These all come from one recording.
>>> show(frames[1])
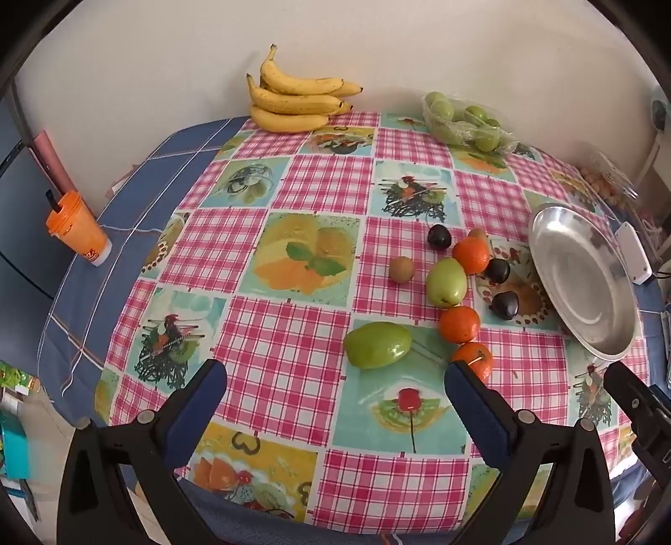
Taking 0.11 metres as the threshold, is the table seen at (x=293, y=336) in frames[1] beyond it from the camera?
yes
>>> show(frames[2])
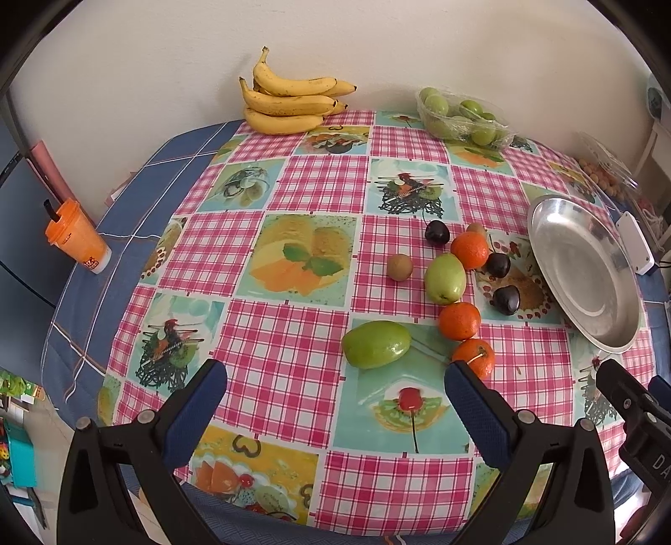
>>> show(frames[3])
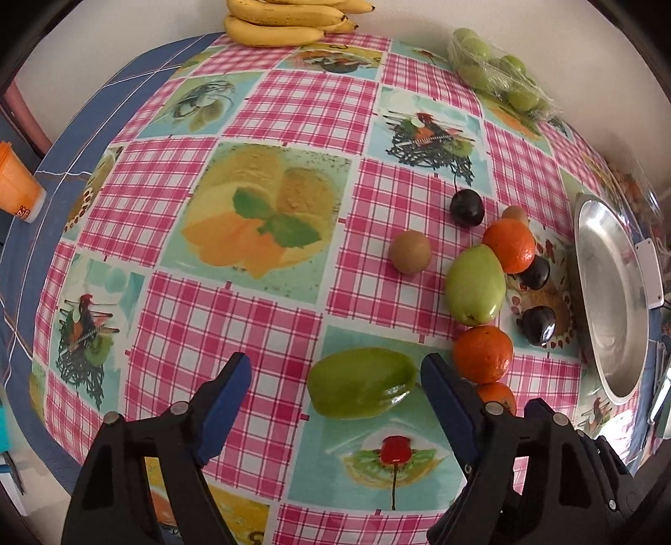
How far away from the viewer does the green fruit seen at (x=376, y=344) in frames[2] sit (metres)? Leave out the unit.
0.190
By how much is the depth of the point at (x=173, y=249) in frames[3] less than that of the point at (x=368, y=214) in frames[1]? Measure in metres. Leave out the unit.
0.145
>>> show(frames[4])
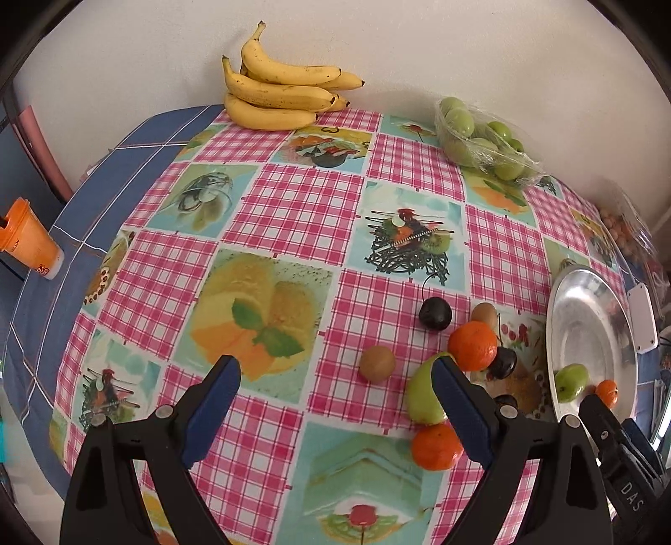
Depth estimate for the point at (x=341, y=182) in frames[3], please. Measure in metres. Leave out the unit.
0.175
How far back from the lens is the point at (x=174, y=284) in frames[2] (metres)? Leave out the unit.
0.276
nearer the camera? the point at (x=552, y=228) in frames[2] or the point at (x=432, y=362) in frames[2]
point at (x=432, y=362) in frames[2]
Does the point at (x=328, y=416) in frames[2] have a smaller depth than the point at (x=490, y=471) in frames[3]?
no
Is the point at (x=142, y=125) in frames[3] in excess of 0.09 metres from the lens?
yes
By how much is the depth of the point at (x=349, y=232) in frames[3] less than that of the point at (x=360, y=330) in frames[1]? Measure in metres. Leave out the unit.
0.037
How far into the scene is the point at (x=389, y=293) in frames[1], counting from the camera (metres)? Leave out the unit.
0.247
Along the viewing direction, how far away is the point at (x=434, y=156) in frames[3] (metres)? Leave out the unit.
0.190
